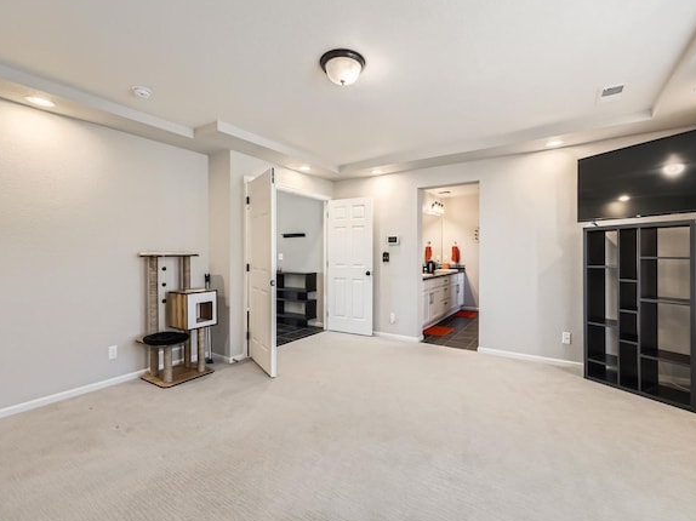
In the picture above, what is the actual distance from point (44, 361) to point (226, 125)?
8.60ft

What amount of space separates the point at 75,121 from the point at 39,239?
1.09 metres

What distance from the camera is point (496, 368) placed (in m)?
3.67

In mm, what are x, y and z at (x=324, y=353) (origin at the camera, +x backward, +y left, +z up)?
(-4317, 286, -1168)

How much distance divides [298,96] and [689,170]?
3.29 metres

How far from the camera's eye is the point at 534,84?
2.56 metres

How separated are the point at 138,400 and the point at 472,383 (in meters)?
3.02

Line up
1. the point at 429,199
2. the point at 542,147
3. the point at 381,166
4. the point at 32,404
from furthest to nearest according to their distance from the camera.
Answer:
the point at 429,199 > the point at 381,166 > the point at 542,147 > the point at 32,404

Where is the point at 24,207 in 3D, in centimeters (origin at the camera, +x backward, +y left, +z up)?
(-287, 262, 43)

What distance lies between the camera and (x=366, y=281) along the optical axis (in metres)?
5.13

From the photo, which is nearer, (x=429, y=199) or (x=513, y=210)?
(x=513, y=210)

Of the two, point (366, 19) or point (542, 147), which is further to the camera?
point (542, 147)

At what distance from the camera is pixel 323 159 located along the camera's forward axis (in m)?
4.70

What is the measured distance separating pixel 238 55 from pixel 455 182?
308 cm

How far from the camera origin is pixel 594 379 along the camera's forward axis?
327cm

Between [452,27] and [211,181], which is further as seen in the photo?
[211,181]

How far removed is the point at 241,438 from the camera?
7.79 ft

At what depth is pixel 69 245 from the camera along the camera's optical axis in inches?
123

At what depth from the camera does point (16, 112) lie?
110 inches

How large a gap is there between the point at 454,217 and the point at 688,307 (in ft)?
16.5

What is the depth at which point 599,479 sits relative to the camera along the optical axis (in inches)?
73.1

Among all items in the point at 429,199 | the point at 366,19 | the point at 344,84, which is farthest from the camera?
the point at 429,199

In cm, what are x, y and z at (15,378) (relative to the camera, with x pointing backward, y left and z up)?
(-281, 264, -94)
